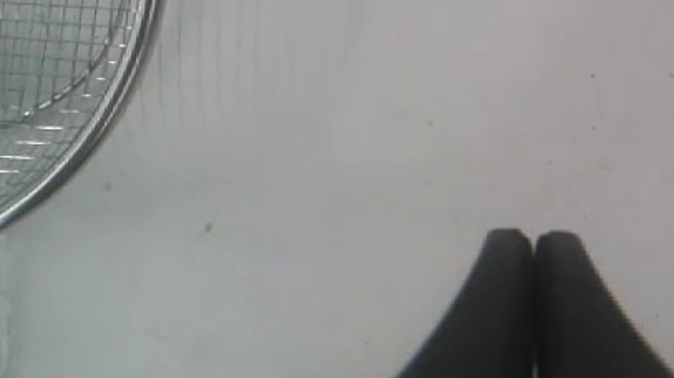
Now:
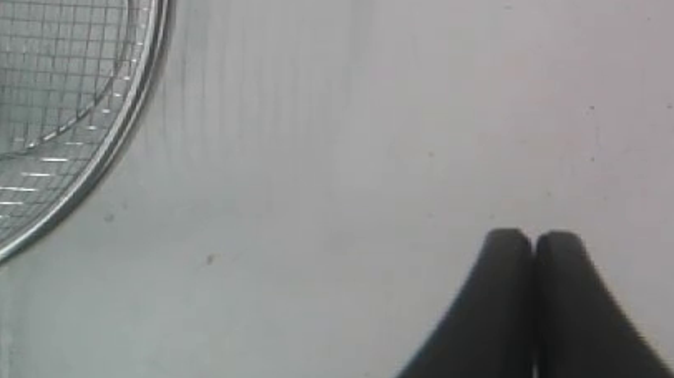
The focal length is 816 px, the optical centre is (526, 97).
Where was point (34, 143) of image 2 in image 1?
[29, 111]
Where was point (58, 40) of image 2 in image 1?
[52, 7]
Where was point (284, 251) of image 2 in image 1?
[282, 220]
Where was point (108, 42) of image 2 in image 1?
[102, 9]
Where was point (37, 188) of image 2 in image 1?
[33, 156]
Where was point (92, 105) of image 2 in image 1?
[87, 73]
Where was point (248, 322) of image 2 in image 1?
[245, 291]
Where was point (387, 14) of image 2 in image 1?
out of view
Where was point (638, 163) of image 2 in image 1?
[637, 135]
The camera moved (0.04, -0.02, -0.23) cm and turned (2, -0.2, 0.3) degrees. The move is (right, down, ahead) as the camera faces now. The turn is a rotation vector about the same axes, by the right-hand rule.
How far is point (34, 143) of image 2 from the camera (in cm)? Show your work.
Match in image 1: (29, 111)
Lens distortion: small
With the camera's turn undone = (29, 111) rotated by (-2, 0.2, -0.3) degrees = (32, 142)
Parallax in x = 32 − 34 = -2 px, too small to triangulate
Estimated depth ≈ 29.9 cm
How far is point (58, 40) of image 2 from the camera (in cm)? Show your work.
Match in image 1: (52, 7)
Lens distortion: small
With the camera's turn undone = (52, 7) rotated by (-2, 0.2, -0.3) degrees = (57, 38)
Parallax in y = 38 − 40 = -2 px, too small to triangulate
Estimated depth ≈ 30.8 cm
